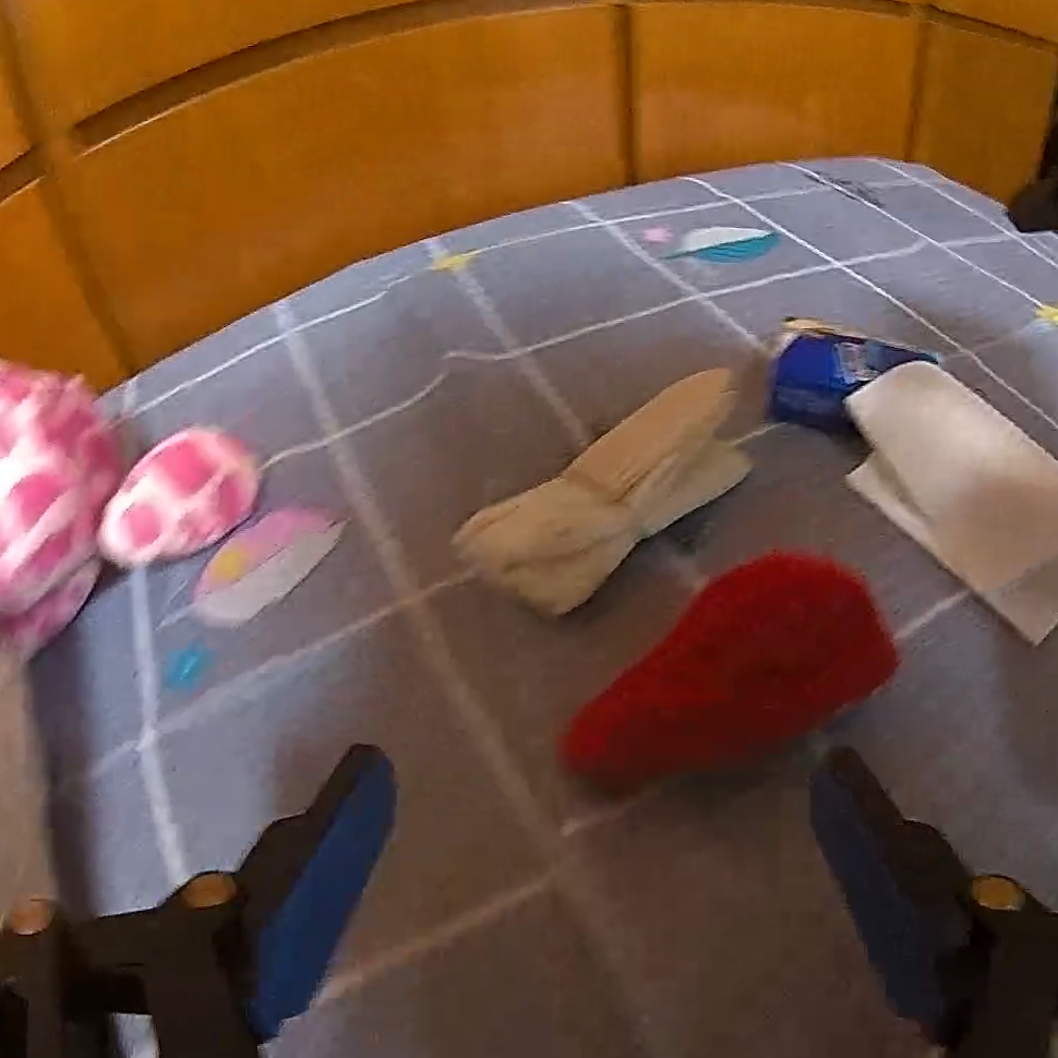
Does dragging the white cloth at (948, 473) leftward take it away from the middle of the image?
no
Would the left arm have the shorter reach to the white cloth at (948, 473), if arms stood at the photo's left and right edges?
no
